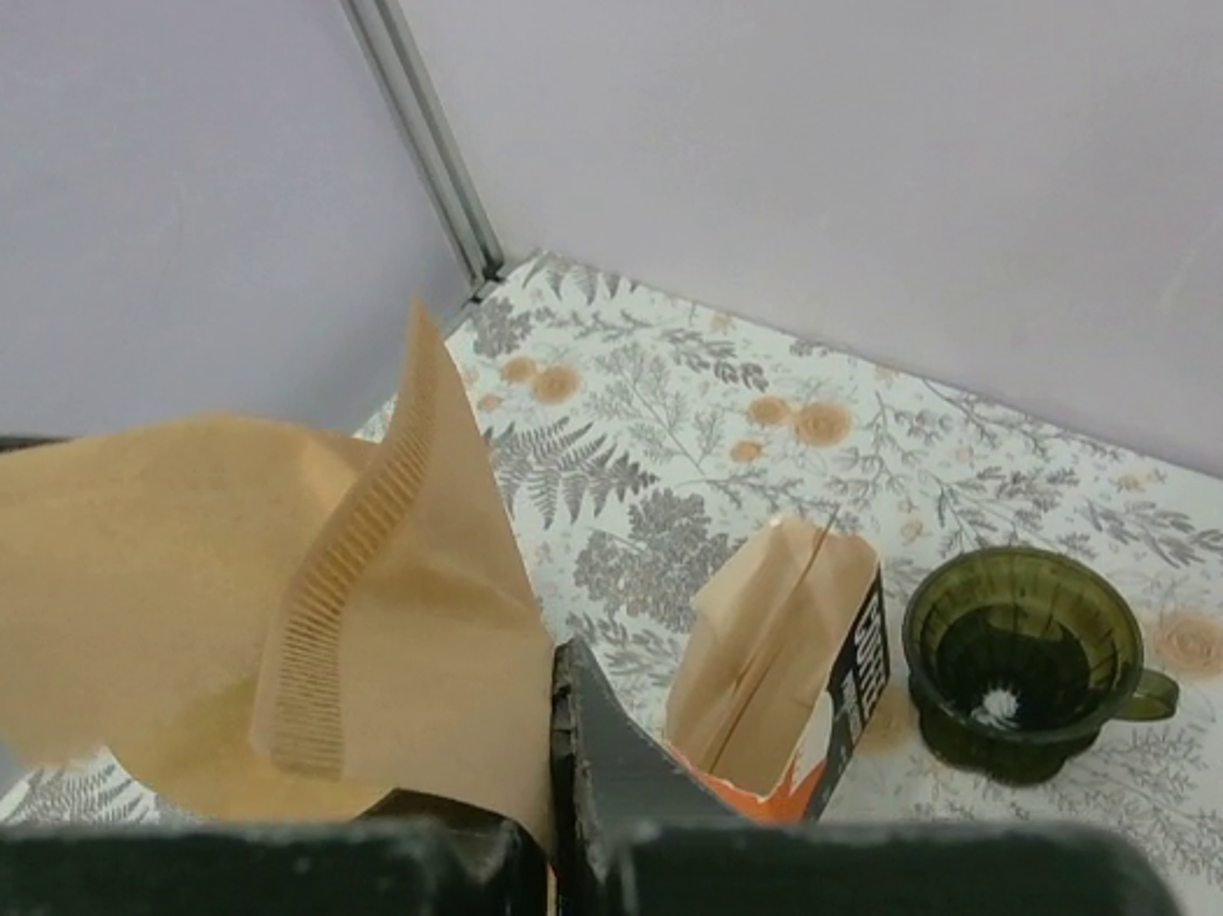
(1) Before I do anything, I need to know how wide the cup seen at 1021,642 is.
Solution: I'd say 11.4 cm.
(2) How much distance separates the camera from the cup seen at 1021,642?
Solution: About 48.9 cm.
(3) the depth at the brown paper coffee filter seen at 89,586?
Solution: That's 11.8 cm.
